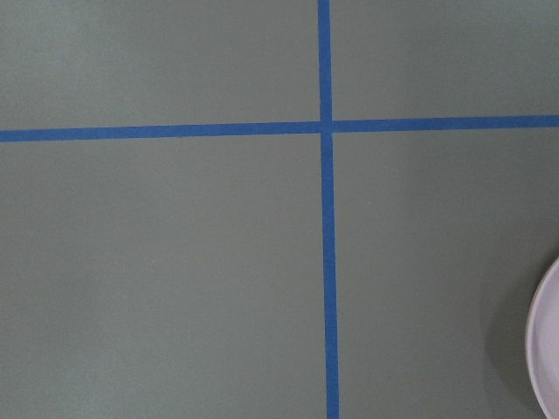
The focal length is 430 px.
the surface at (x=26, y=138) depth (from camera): 34 centimeters
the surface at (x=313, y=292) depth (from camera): 33 centimeters
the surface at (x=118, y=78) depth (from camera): 34 centimeters
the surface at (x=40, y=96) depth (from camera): 34 centimeters
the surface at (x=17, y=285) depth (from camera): 34 centimeters
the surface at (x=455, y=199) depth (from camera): 34 centimeters
